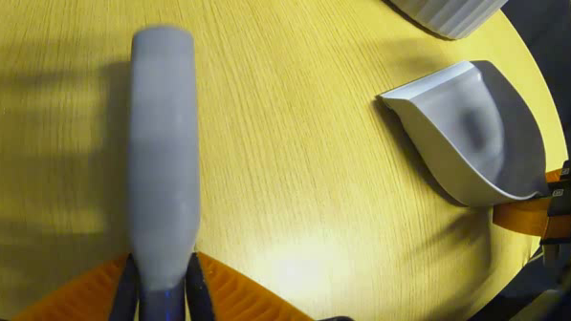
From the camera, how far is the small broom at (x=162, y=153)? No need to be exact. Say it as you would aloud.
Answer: one hundred thirty-one millimetres
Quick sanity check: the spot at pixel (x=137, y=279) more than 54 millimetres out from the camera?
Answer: yep
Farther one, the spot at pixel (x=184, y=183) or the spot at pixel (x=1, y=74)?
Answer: the spot at pixel (x=1, y=74)
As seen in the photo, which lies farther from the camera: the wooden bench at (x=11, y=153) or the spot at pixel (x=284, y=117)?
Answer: the spot at pixel (x=284, y=117)
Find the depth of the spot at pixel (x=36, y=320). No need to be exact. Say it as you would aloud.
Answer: sixty-six millimetres
